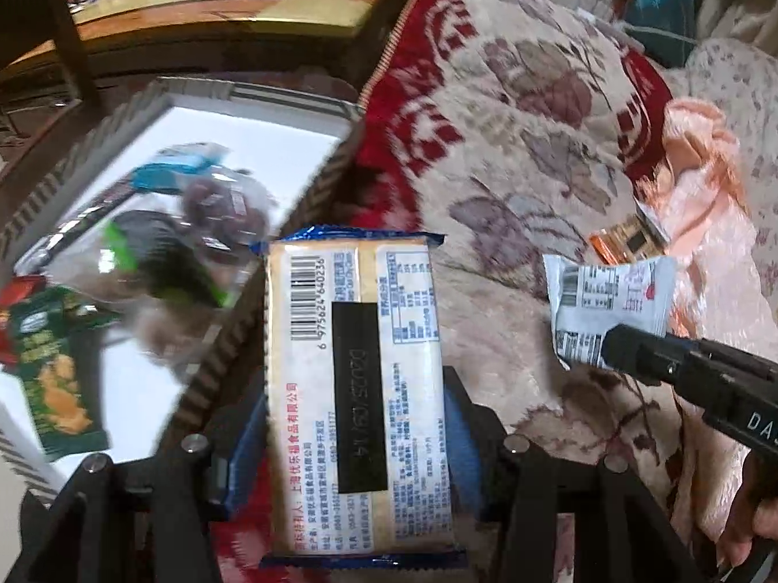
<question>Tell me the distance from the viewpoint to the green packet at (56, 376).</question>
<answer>The depth of the green packet at (56, 376) is 5.5 in.</answer>
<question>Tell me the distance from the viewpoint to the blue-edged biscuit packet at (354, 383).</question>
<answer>The depth of the blue-edged biscuit packet at (354, 383) is 4.0 in.</answer>
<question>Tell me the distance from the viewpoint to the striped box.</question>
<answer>The depth of the striped box is 6.1 in.</answer>
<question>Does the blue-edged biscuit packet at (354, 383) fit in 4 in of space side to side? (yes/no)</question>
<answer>yes</answer>
